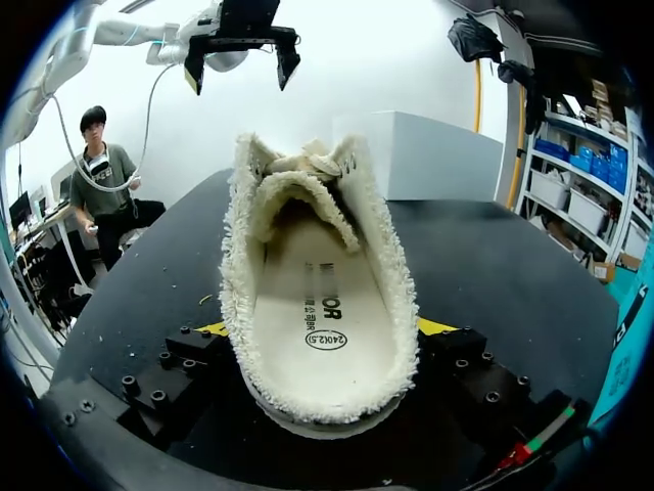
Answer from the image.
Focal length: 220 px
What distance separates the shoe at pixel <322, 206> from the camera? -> 125 mm or so.
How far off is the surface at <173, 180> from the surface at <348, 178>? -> Best guess: 1730 mm.
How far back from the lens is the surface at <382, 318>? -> About 90 mm.
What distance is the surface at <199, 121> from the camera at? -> Roughly 1131 mm.
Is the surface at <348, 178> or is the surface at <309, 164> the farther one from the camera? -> The surface at <309, 164>, by depth.
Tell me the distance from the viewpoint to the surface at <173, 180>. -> Its depth is about 1291 mm.
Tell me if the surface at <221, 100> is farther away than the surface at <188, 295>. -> Yes
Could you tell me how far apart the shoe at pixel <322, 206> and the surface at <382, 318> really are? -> roughly 71 mm
